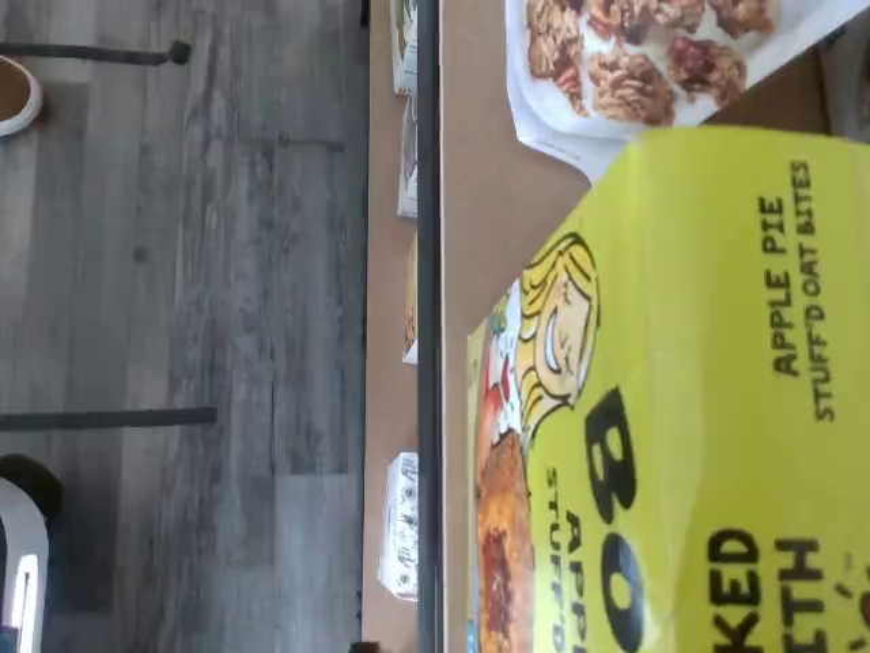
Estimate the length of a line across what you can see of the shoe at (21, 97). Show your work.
True span ≈ 7.6 cm
Opposite edges: (21, 65), (21, 129)
Span in pixels = 129 - 65 = 64 px
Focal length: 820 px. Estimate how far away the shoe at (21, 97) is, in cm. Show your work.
Distance from the camera = focal length × true span / span in pixels = 820 × 7.6 / 64 = 97.4 cm
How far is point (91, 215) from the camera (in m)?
1.008
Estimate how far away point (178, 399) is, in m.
0.972
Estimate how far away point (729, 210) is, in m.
0.123
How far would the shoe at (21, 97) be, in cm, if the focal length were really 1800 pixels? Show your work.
Distance from the camera = focal length × true span / span in pixels = 1800 × 7.6 / 64 = 213.8 cm
